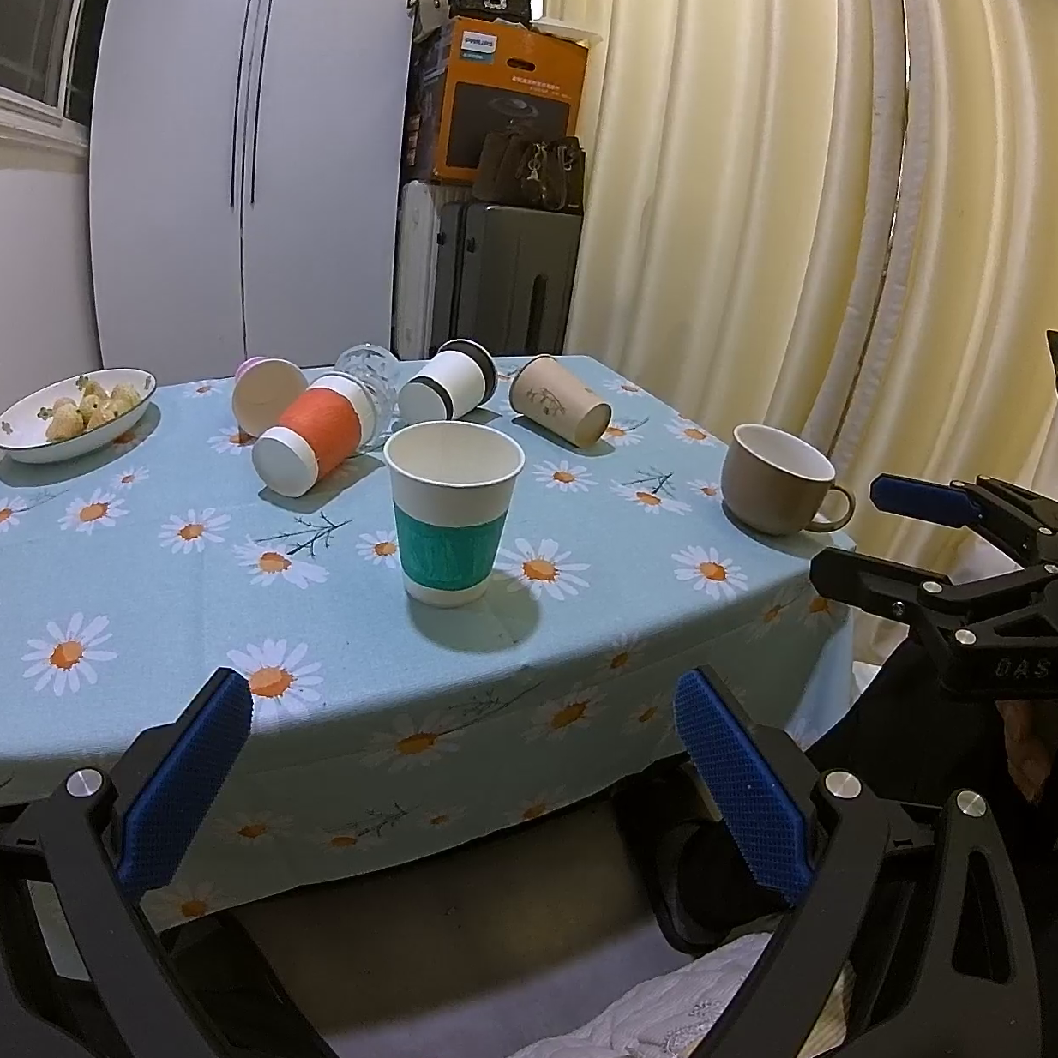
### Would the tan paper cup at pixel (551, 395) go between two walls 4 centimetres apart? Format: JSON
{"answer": false}

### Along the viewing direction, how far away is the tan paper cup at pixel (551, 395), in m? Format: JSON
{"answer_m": 0.493}

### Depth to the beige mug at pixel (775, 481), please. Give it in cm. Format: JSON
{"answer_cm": 37.0}

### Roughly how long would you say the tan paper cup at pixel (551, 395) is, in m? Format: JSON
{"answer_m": 0.103}

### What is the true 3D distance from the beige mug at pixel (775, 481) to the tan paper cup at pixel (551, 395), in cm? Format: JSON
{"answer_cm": 22.3}

